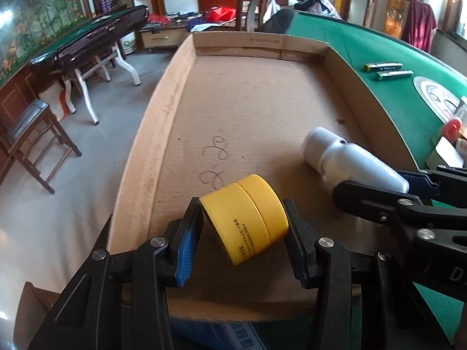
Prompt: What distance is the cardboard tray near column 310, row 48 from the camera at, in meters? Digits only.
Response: 0.263

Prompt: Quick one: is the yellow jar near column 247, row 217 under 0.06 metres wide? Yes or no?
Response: yes

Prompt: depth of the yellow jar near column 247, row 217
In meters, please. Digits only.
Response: 0.088

